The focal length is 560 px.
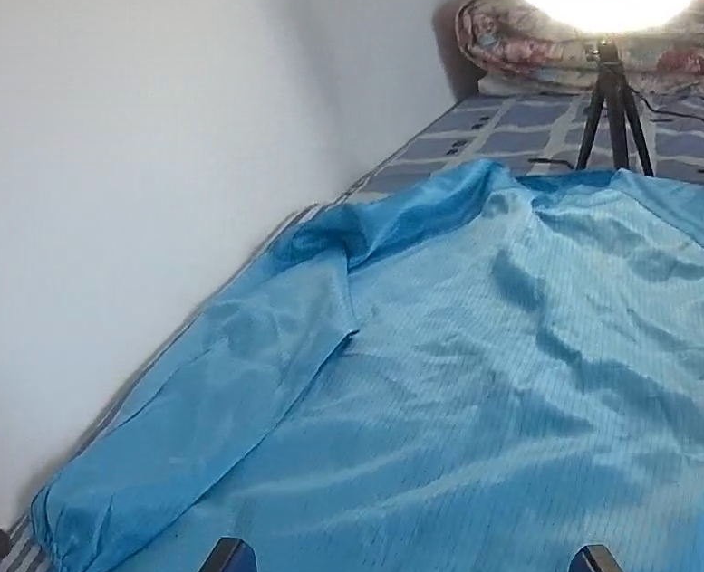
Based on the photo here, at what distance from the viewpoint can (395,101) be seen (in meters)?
1.14

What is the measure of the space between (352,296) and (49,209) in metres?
0.34

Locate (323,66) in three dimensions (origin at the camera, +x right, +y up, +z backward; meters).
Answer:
(-0.055, 0.388, -0.929)

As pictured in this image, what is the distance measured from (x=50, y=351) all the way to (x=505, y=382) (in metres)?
0.47

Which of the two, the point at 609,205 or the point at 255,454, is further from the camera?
the point at 609,205

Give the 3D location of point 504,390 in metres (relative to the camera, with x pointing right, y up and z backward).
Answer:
(0.108, -0.073, -0.380)

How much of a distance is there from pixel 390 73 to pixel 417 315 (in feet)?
2.54

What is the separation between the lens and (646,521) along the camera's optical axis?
258 mm

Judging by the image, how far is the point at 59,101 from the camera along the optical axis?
538mm

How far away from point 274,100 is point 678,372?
697 millimetres

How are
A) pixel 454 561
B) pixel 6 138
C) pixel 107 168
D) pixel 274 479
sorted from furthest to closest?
1. pixel 107 168
2. pixel 6 138
3. pixel 274 479
4. pixel 454 561

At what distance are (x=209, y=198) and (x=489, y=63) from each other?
0.81 m

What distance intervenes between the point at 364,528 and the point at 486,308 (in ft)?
0.78

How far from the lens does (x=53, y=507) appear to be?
0.37 metres

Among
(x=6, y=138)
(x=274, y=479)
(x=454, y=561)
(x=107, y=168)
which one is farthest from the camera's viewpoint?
(x=107, y=168)

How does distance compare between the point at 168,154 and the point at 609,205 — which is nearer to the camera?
the point at 609,205

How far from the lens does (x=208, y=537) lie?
0.34m

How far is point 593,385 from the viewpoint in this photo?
0.36m

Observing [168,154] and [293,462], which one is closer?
[293,462]

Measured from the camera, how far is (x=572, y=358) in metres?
0.39

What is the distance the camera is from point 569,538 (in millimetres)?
266

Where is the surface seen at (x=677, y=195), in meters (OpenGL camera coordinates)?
(0.355, 0.117, -0.544)

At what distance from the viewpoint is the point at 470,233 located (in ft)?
1.96
